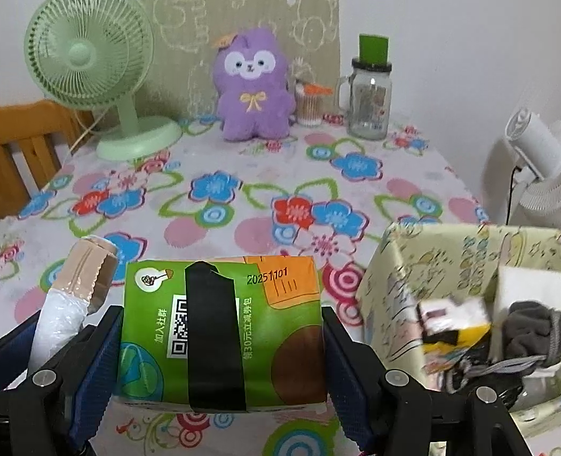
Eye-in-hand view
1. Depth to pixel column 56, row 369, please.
6.7 cm
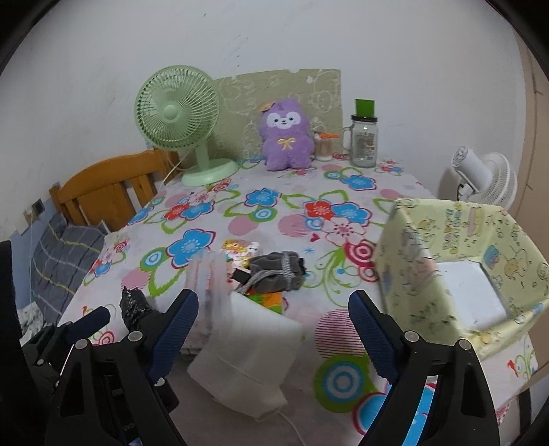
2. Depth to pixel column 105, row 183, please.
69.0 cm
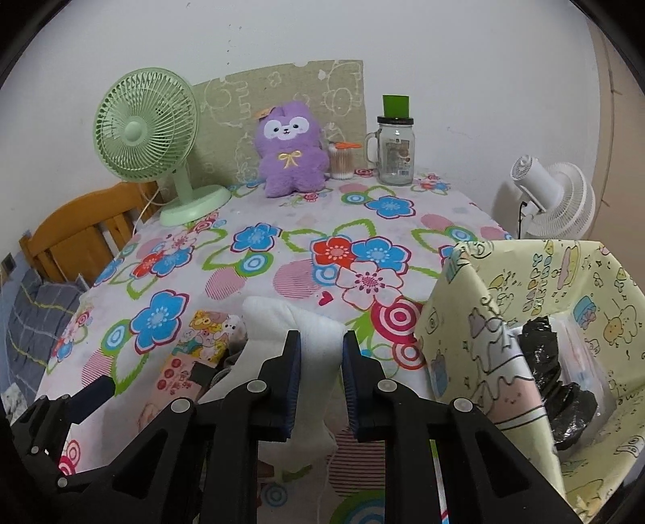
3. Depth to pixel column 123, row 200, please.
51.5 cm
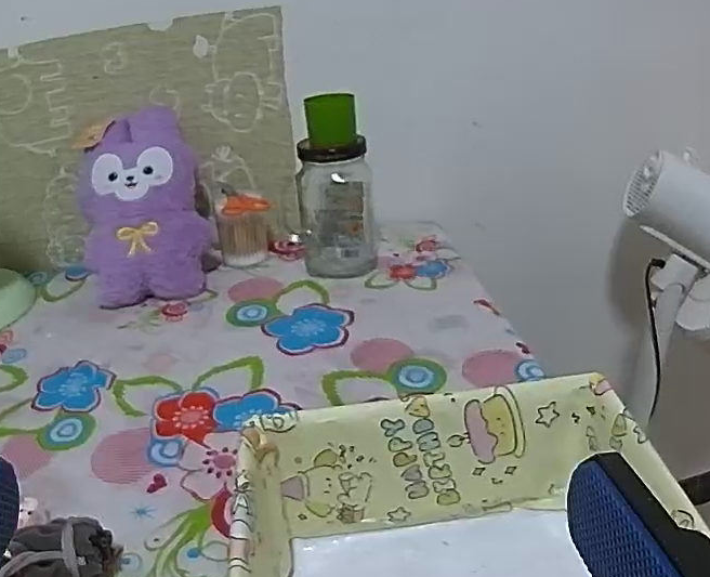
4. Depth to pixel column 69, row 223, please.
78.4 cm
